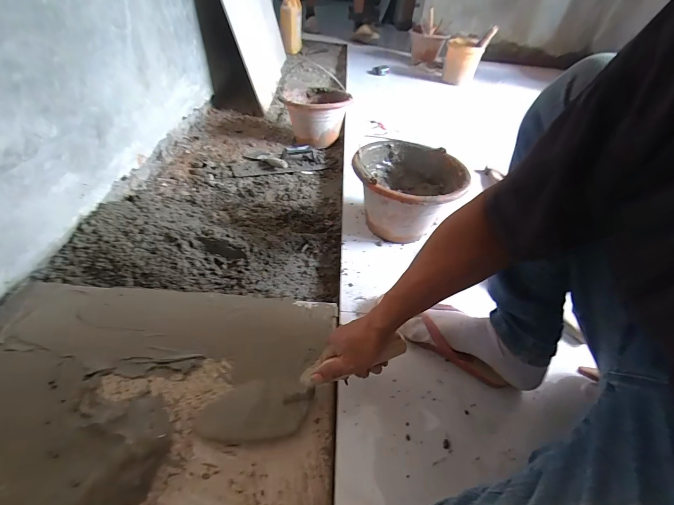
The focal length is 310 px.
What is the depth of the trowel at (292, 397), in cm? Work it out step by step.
Opposite edges: (196, 432), (406, 349)
Physical size ≈ 32.5 cm
Apparent size = sqrt((406 - 196)^2 + (432 - 349)^2) = 226 px
Distance = focal length * physical size / apparent size = 310 * 32.5 / 226 = 44.6 cm
